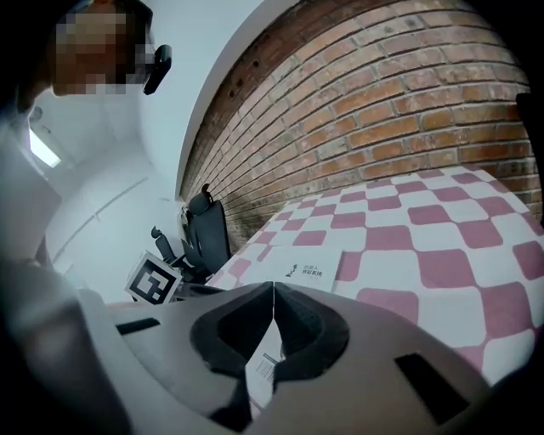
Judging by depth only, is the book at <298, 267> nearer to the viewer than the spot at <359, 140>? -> yes
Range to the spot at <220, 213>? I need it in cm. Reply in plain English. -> The spot at <220, 213> is at a depth of 74.2 centimeters.
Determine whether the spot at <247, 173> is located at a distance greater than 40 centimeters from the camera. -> yes
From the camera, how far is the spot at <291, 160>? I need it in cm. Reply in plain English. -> The camera is separated from the spot at <291, 160> by 52.7 centimeters.
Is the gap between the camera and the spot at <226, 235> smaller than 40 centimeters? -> no
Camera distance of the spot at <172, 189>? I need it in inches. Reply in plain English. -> The depth of the spot at <172, 189> is 67.1 inches.
